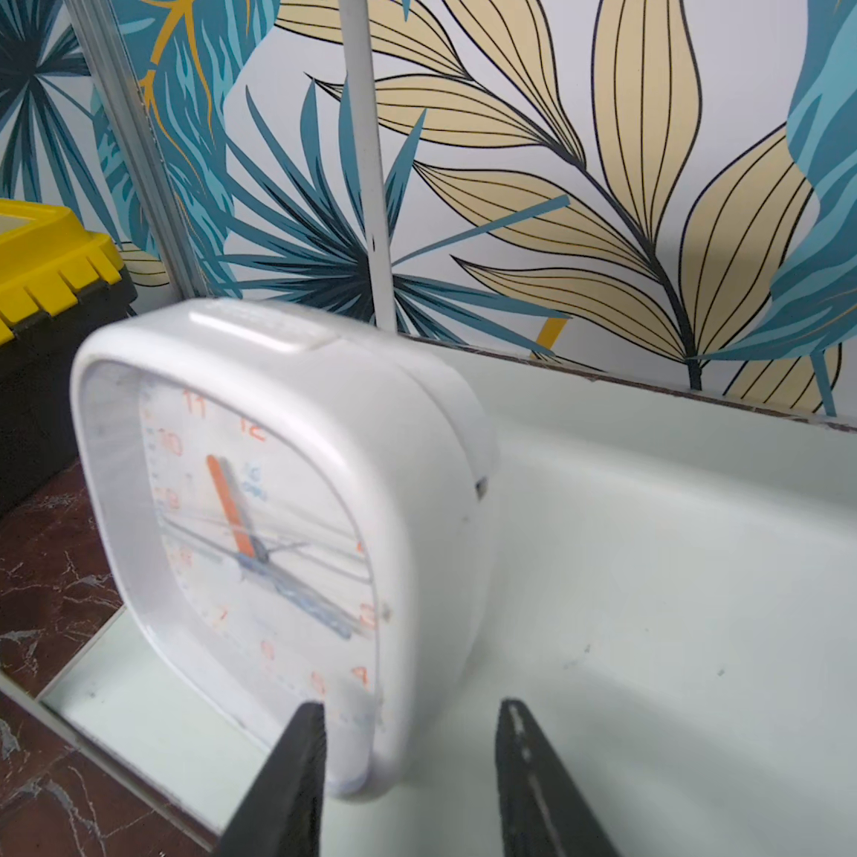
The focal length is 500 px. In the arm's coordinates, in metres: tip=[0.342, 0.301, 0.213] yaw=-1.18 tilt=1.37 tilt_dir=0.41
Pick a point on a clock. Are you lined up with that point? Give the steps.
Clock: pixel (273, 602)
Going straight down, the gripper lands at: (411, 725)
Gap right in the image ≈ -0.029 m
Gap up in the image ≈ 0.023 m
Image right, in the arm's axes = (cos(yaw), sin(yaw)) = (cos(-1.18), sin(-1.18)) = (0.381, -0.925)
Image up, in the arm's axes = (-sin(yaw), cos(yaw)) = (0.925, 0.381)
Move = gap right × image right + gap up × image up = -0.029 × (0.381, -0.925) + 0.023 × (0.925, 0.381) = (0.010, 0.036) m
Goal = tip + move = (0.342, 0.301) + (0.010, 0.036) = (0.352, 0.337) m
Distance to move = √(0.010² + 0.036²) = 0.037 m
Lined up (within 0.02 m)? 0.037 ≥ 0.02, so no
